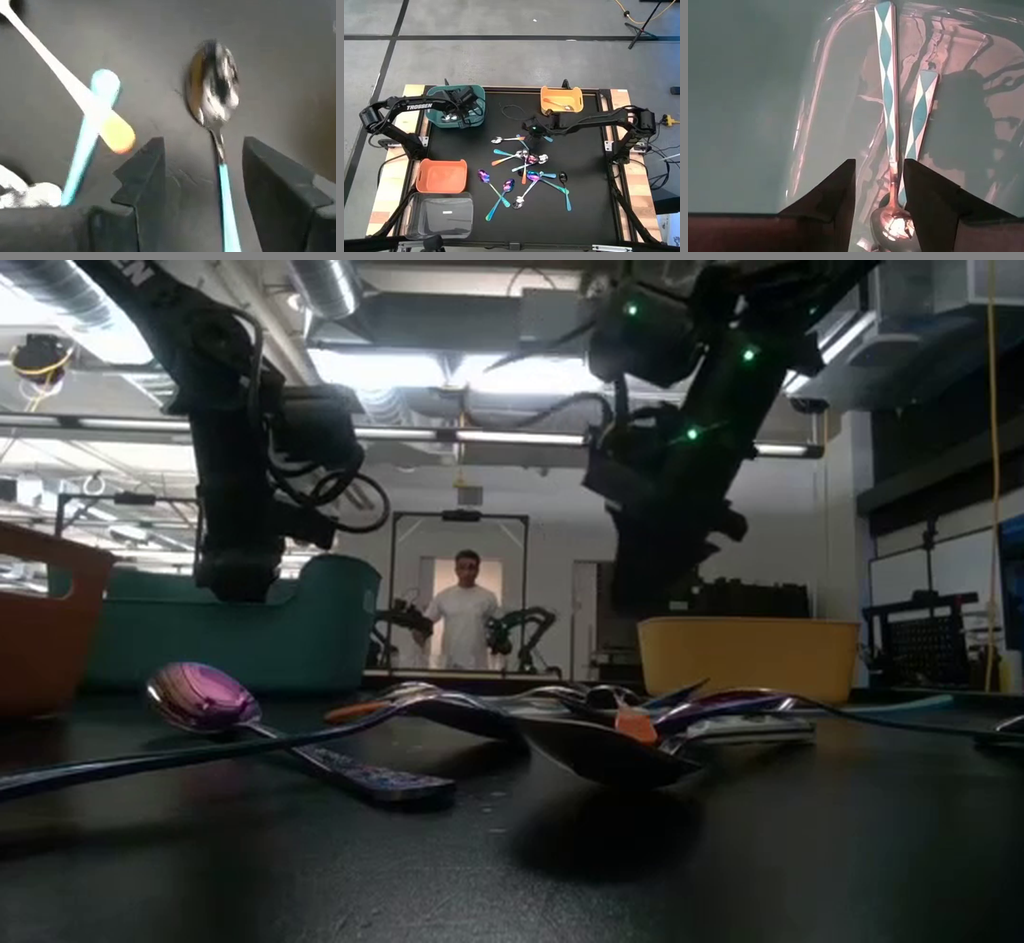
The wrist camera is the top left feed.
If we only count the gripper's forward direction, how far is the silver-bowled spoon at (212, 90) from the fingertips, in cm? 8 cm
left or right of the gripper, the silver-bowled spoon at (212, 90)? right
